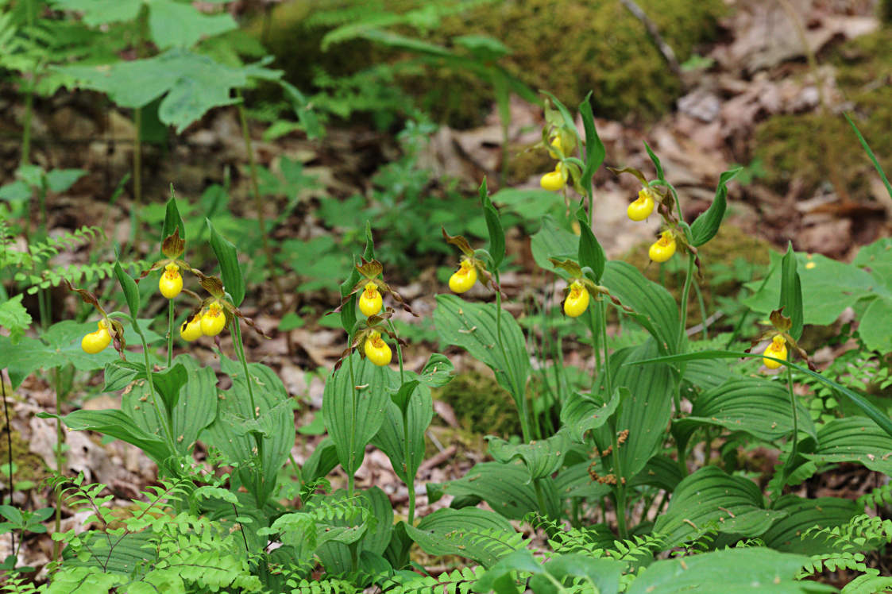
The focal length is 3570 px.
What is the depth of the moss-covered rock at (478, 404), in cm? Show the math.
Opposite edges: (461, 372), (510, 437)
True size: about 7.1 cm
Size in the image = sqrt((510 - 461)^2 + (437 - 372)^2) = 81 px
Depth = focal length * true size / size in the image = 3570 * 7.1 / 81 = 312.9 cm
